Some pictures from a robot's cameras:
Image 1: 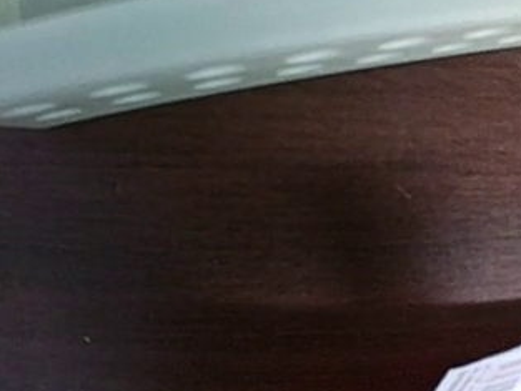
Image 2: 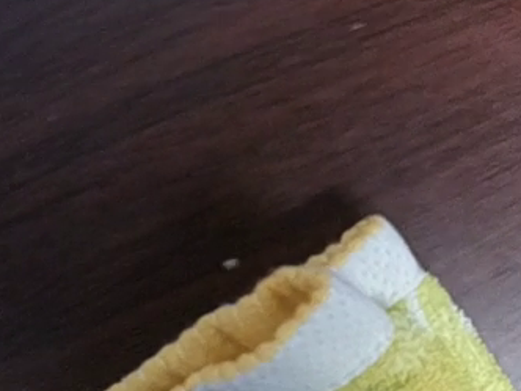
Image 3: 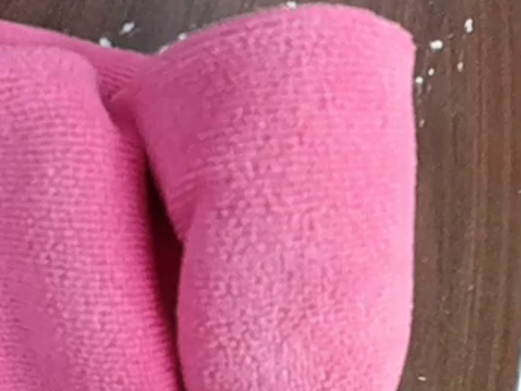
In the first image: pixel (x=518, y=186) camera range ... 0.124 metres
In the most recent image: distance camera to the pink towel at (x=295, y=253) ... 0.065 metres
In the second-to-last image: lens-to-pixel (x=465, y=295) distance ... 0.105 metres
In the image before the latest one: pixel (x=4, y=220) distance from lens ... 0.098 metres
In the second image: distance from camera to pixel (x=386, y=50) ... 0.104 metres
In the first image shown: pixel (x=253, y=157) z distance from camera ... 0.121 metres
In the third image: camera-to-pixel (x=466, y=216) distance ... 0.177 metres
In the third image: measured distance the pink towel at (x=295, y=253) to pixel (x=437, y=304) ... 0.116 metres
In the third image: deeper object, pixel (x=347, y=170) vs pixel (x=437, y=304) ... pixel (x=437, y=304)
